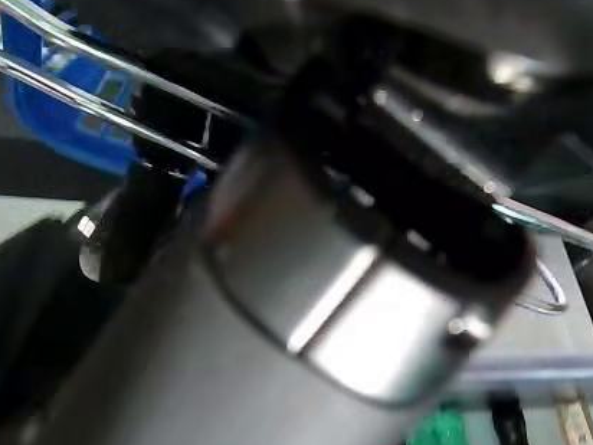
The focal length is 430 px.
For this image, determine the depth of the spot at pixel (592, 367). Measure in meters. 0.53 meters.
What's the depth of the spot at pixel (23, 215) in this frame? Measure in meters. 0.73 meters.
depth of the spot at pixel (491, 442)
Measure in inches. 28 inches.
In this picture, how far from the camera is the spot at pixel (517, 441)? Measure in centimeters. 67 centimeters.
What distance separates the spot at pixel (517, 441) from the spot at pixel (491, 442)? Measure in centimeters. 5 centimeters.
